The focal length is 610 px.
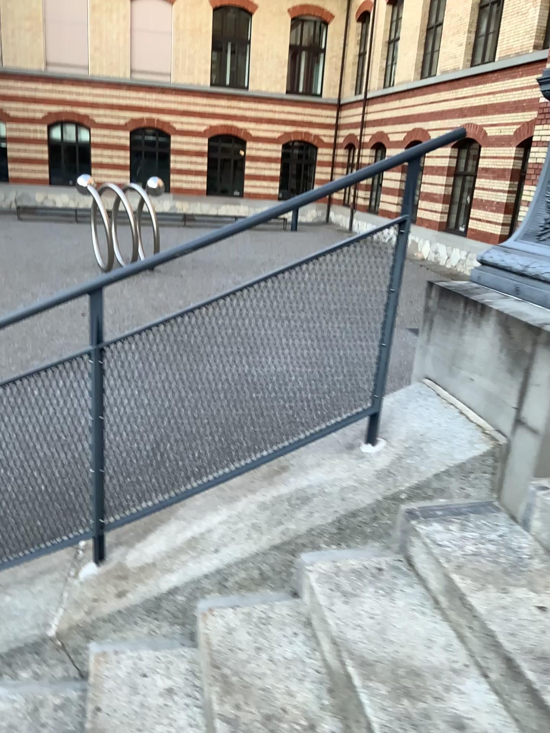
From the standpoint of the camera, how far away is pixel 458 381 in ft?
7.39

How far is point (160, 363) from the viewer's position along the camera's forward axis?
6.35 ft

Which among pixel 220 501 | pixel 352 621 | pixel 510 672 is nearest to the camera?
pixel 510 672

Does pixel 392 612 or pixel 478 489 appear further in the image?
pixel 478 489

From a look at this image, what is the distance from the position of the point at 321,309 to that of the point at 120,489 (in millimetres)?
903

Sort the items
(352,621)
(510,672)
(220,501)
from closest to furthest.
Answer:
(510,672) < (352,621) < (220,501)

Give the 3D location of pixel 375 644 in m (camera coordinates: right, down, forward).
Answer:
(0.26, 0.73, 1.57)

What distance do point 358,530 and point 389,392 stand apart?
2.14 feet

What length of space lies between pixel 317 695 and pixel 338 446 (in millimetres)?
907

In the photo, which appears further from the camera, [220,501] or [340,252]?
[220,501]

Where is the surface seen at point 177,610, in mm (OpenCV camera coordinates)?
(-295, 771, 1876)

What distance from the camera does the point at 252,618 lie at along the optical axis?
1.83m

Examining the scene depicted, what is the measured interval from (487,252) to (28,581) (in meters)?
2.06

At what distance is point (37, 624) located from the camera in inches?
79.4

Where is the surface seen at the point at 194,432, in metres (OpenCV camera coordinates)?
(-0.26, 0.24, 2.02)

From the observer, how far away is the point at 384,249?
1948 millimetres

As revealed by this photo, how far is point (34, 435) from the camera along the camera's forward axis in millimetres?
1961

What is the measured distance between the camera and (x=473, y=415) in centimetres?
213

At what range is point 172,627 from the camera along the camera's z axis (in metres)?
1.88

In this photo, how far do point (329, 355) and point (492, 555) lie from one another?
2.55 ft

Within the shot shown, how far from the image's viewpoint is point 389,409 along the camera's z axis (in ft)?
7.50

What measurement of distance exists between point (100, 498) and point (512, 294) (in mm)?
1540

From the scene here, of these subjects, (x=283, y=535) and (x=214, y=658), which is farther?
(x=283, y=535)
